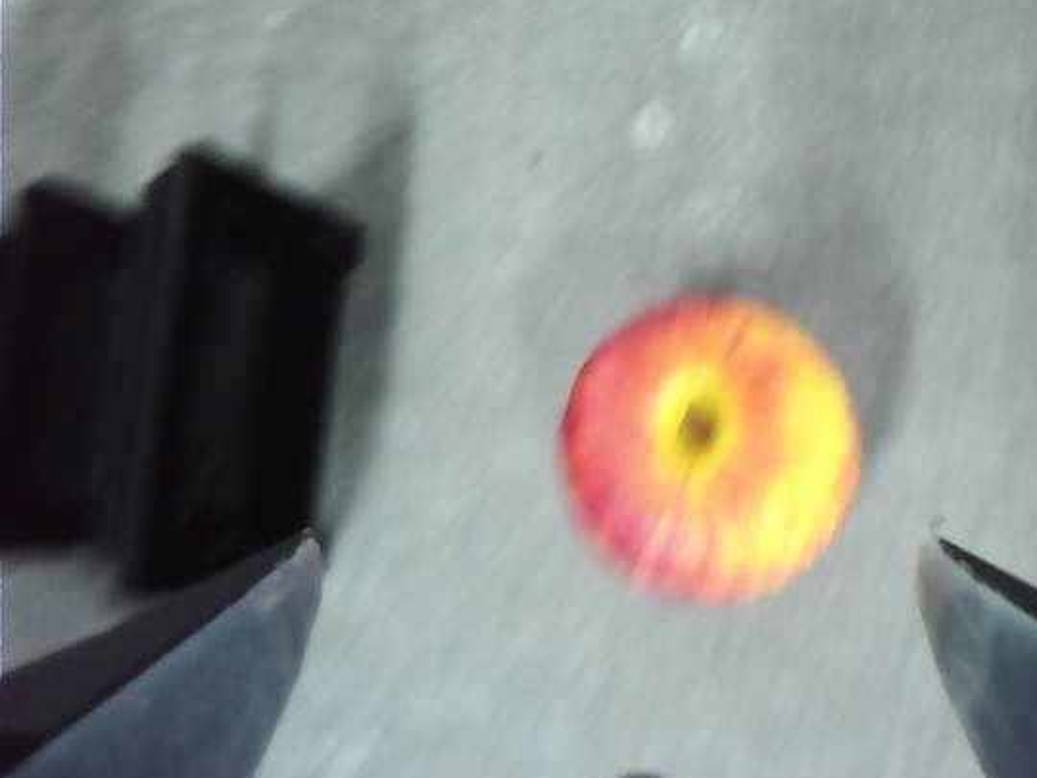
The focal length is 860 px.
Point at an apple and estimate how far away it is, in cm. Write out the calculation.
Location: (711, 444)
Edges: (634, 318), (790, 578)
Size in pixels = sqrt((790 - 634)^2 + (578 - 318)^2) = 303 px
Real size: about 7.2 cm
Depth = focal length * real size / size in pixels = 860 * 7.2 / 303 = 20.4 cm
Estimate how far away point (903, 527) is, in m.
0.25
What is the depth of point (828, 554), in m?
0.25
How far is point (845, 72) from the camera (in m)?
0.27
